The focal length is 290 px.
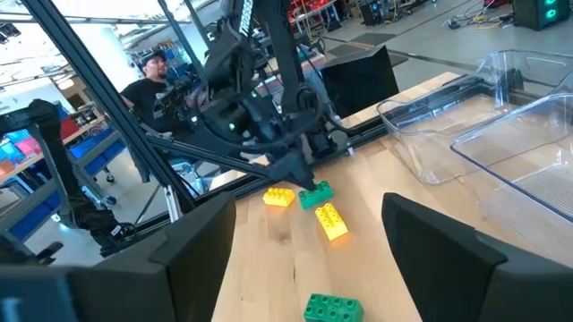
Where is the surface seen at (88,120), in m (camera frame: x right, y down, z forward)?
(-2.491, -0.493, 3.604)

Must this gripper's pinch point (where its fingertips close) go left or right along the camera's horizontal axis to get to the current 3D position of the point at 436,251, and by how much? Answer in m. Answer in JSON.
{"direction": "right", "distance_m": 0.029}

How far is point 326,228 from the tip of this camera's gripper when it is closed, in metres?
0.358

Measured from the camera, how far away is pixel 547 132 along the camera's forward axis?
43.2 centimetres

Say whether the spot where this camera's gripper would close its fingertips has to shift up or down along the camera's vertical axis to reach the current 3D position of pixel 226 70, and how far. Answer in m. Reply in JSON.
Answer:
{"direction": "up", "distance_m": 0.156}

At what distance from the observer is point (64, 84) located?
413.8cm

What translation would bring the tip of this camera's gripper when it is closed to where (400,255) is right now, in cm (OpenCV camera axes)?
(2.7, 1.3, -1.6)

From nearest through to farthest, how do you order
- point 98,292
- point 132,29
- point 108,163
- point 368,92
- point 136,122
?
1. point 98,292
2. point 136,122
3. point 368,92
4. point 108,163
5. point 132,29

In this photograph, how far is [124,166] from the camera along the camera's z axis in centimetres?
401.3

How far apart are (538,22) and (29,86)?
603.4 cm

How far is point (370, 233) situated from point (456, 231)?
0.374 meters

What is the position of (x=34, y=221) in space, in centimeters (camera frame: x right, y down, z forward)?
(-239.2, 59.5, 271.3)

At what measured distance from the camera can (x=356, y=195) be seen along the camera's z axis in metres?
0.512

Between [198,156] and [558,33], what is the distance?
3.302 m

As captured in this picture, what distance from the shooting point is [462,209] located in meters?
0.390

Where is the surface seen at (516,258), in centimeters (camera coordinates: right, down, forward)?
(4.9, 2.1, 6.0)

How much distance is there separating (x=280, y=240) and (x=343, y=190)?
150mm

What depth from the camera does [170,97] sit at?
6.002 ft

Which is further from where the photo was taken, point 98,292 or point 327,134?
point 327,134

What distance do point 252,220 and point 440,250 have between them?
0.537 meters

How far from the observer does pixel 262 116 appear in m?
0.460

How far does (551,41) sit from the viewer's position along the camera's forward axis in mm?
2385

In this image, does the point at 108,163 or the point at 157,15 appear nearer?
the point at 108,163

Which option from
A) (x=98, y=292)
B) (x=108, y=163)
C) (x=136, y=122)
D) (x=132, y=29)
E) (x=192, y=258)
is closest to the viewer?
(x=98, y=292)

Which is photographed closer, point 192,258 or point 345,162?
point 192,258

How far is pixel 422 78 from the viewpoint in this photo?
2798 mm

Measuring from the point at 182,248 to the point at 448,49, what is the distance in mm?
3811
